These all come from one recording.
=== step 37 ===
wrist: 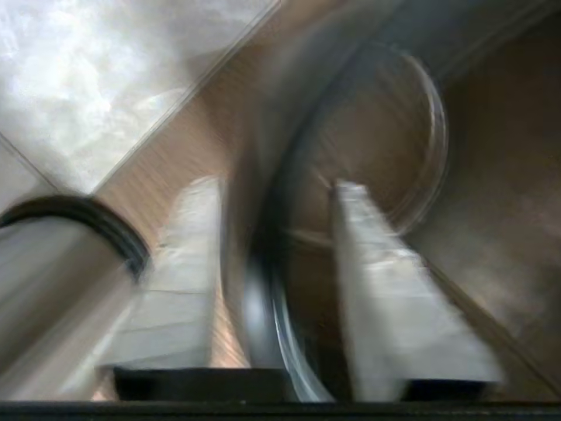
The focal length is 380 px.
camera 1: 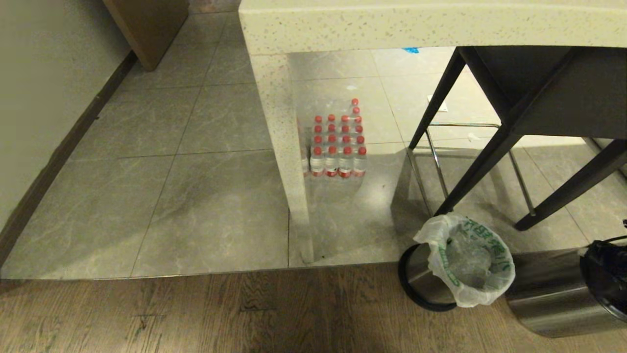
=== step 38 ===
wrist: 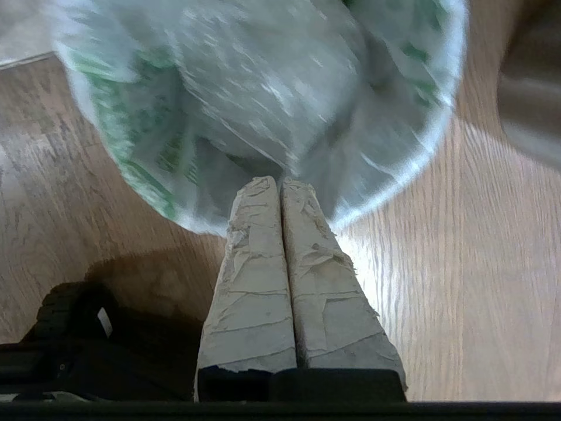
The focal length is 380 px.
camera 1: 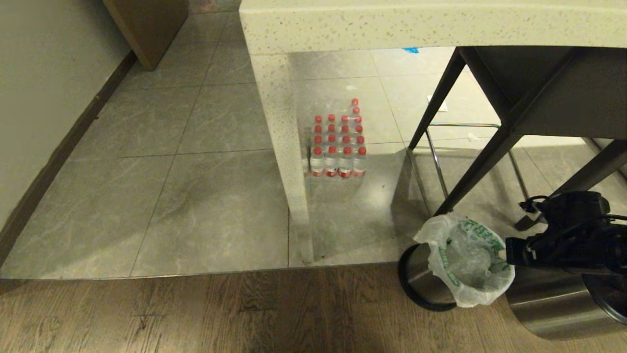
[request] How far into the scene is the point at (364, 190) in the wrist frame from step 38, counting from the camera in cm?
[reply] approximately 21.9 cm
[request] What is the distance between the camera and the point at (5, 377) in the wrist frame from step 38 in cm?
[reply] approximately 42.0 cm
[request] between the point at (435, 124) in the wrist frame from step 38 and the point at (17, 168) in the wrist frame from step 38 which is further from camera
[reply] the point at (17, 168) in the wrist frame from step 38
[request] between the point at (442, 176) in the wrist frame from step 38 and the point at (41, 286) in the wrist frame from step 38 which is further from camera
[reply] the point at (41, 286) in the wrist frame from step 38
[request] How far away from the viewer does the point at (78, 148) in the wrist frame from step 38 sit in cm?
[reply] approximately 53.3 cm
